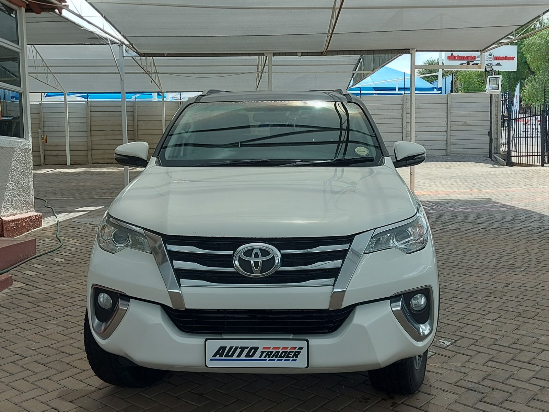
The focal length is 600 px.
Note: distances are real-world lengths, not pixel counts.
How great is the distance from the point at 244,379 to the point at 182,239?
1.17 meters

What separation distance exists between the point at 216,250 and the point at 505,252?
205 inches

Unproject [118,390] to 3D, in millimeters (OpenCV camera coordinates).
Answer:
(-843, 1001, 3225)

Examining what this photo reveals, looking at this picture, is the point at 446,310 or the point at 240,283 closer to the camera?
the point at 240,283

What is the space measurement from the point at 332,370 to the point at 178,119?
2.32 meters

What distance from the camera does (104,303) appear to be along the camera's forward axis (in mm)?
2709

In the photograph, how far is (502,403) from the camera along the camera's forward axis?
9.89 feet

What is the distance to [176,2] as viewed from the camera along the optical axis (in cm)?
835

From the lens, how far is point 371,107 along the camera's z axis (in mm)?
23812

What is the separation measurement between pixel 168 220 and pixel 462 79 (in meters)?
71.5

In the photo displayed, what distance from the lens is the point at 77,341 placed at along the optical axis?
13.3 ft

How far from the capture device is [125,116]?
1279 centimetres

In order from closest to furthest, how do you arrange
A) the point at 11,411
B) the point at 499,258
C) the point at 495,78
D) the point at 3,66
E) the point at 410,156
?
the point at 11,411 < the point at 410,156 < the point at 499,258 < the point at 3,66 < the point at 495,78

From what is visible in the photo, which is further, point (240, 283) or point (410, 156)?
point (410, 156)

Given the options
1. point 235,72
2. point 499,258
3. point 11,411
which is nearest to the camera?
point 11,411

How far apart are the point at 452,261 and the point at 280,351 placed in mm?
4345

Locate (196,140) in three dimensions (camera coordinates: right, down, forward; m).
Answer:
(-0.52, -0.44, 3.97)

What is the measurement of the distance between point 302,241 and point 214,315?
19.2 inches

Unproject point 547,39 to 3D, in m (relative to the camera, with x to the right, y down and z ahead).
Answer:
(16.76, -10.18, 36.53)

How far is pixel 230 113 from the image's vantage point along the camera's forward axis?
13.7 feet

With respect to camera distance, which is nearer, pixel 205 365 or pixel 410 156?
pixel 205 365

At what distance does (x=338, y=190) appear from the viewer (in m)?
2.99

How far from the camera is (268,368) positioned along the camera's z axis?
2520mm
